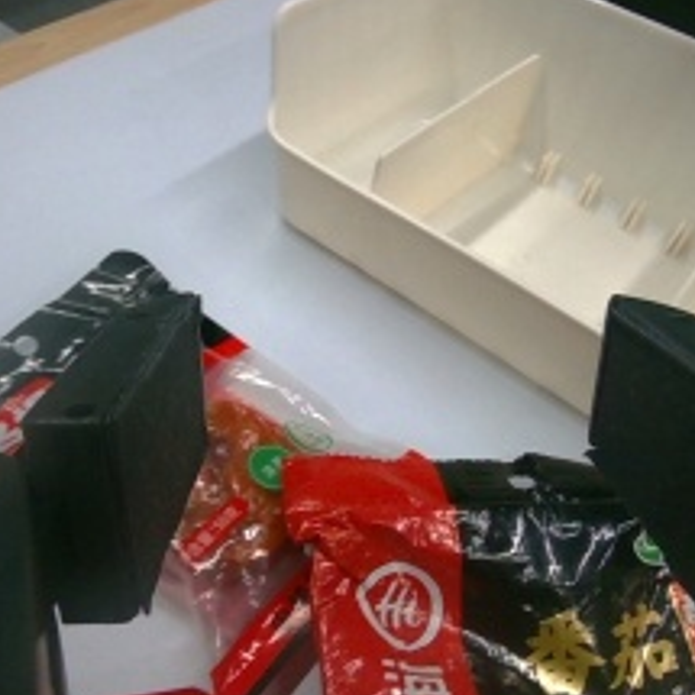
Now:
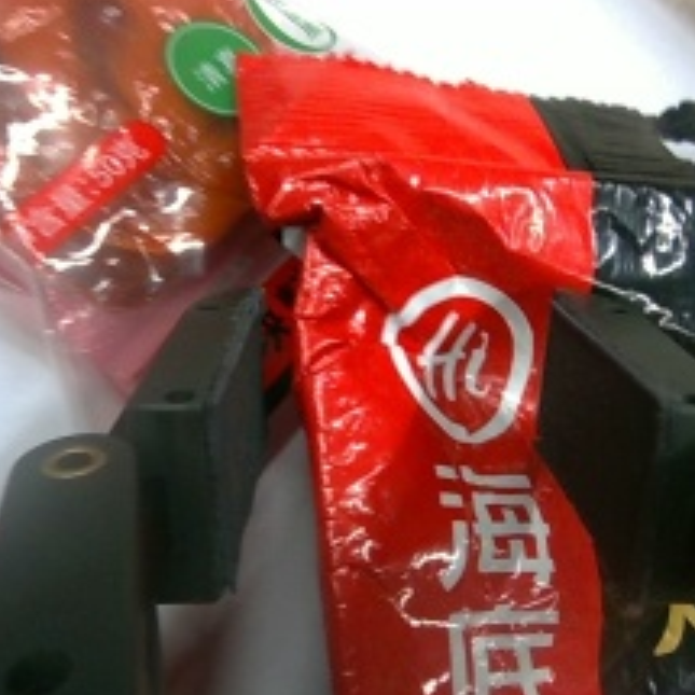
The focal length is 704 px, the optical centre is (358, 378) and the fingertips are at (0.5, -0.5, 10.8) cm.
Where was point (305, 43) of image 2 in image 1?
[315, 448]
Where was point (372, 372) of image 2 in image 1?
[350, 613]
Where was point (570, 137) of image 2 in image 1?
[454, 483]
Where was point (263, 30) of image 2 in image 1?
[294, 444]
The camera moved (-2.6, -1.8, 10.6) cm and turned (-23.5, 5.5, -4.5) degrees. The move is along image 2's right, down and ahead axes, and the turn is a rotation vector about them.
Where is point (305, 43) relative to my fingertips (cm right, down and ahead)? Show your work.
In image 1: (315, 448)
Lens distortion: small
Without the rotation = (315, 448) rotated by (23.5, -5.5, 4.5) degrees = (248, 144)
Shift in y = 144 - 43 = 101 px
Pixels from centre = 144 - 378 = -234 px
Depth = (focal length * move down - pixels from centre * move ahead) / shift = (704 * (-1.8) - (-234) * 10.6) / 101 = (-1267.2 - (-2480.4)) / 101 = 1213.2 / 101 = 12.0 cm
Right of the camera = (x - centre x) * depth / focal length = (305 - 358) * 12.0 / 704 = -0.9 cm
Down from the camera = (y - centre y) * depth / focal length = (43 - 378) * 12.0 / 704 = -5.7 cm
From the fingertips = (right, down, depth) - fingertips = (-0.9, -5.7, 12.0) - (0.5, -0.5, 10.8) = (-1.4, -5.2, 1.2) cm
If I closed now, would that point be between the fingertips? no
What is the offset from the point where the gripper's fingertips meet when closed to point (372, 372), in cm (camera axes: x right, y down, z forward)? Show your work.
In image 1: (350, 613)
Lens distortion: small
Without the rotation = (350, 613) rotated by (23.5, -5.5, 4.5) degrees = (277, 313)
Shift in x = 277 - 372 = -95 px
Pixels from centre = 277 - 358 = -81 px
Depth = (focal length * move right - pixels from centre * move ahead) / shift = (704 * (-2.6) - (-81) * 10.6) / (-95) = (-1830.4 - (-858.6)) / (-95) = -971.8 / (-95) = 10.2 cm
Right of the camera = (x - centre x) * depth / focal length = (372 - 358) * 10.2 / 704 = 0.2 cm
Down from the camera = (y - centre y) * depth / focal length = (372 - 378) * 10.2 / 704 = -0.1 cm
From the fingertips = (right, down, depth) - fingertips = (0.2, -0.1, 10.2) - (0.5, -0.5, 10.8) = (-0.3, 0.4, -0.6) cm
If I closed now, would that point be between the fingertips? yes
